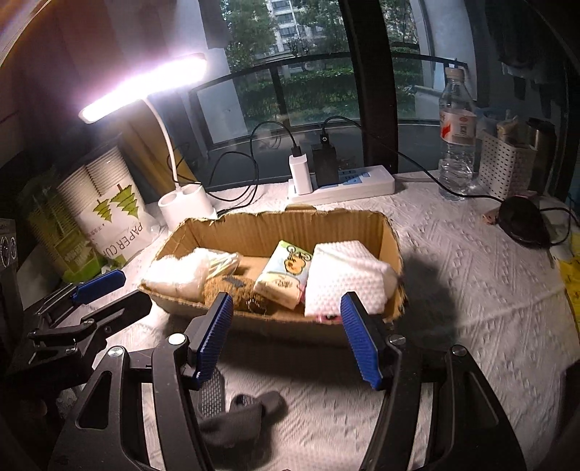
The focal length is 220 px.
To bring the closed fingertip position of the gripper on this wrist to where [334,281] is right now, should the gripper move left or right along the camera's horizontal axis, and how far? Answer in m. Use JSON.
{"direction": "right", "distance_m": 0.038}

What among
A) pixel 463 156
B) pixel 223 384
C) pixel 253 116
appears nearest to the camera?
pixel 223 384

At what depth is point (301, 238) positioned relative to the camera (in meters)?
0.265

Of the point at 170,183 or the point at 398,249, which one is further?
the point at 170,183

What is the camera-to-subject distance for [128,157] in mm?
394

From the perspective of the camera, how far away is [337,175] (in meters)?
0.356

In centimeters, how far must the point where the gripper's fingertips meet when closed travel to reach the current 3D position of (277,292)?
8.6

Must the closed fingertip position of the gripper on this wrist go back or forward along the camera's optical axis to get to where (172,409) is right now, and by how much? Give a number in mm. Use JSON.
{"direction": "back", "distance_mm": 88}

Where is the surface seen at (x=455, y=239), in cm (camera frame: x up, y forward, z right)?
(-0.4, 24.6, 23.4)

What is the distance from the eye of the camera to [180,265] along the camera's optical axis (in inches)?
8.50

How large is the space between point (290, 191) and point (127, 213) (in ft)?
1.004

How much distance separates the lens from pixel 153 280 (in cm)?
20.3

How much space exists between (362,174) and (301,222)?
0.660ft

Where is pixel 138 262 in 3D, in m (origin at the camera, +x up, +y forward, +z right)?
(-0.048, 0.356, -0.282)

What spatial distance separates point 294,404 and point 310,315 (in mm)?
84

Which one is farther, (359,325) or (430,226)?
(430,226)

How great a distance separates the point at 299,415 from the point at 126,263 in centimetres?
40.4

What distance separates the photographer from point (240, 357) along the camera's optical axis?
0.651ft

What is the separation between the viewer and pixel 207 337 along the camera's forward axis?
0.259ft

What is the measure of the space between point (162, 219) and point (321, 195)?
0.349m

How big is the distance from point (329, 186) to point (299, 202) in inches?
2.25

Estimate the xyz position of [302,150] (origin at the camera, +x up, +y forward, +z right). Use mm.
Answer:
(210, 517, 39)

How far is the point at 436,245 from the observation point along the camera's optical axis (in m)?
0.249

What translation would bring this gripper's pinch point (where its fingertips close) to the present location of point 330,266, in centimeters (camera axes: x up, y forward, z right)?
(1.1, 6.6, 3.8)

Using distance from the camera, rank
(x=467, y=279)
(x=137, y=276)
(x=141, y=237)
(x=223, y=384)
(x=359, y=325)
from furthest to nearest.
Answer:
1. (x=141, y=237)
2. (x=137, y=276)
3. (x=467, y=279)
4. (x=223, y=384)
5. (x=359, y=325)

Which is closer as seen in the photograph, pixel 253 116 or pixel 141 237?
pixel 141 237

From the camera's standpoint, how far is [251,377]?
0.180m
